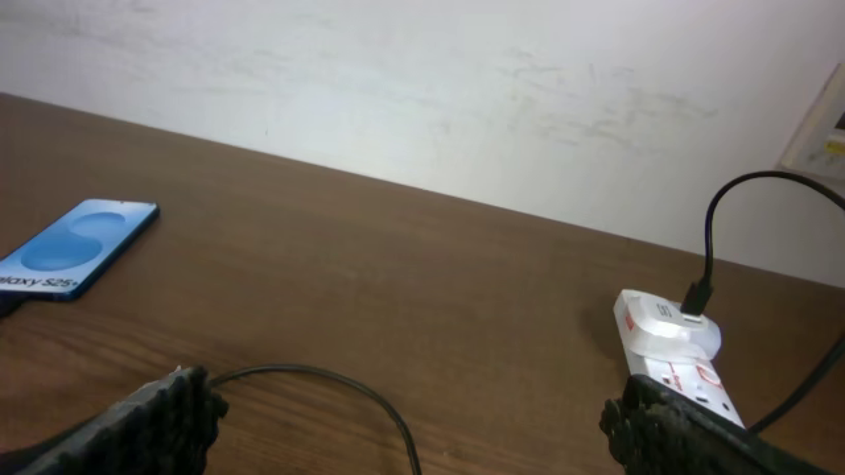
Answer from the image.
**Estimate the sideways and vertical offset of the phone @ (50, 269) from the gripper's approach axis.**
left 30.2cm, then down 9.7cm

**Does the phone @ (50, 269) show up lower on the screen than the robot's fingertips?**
no

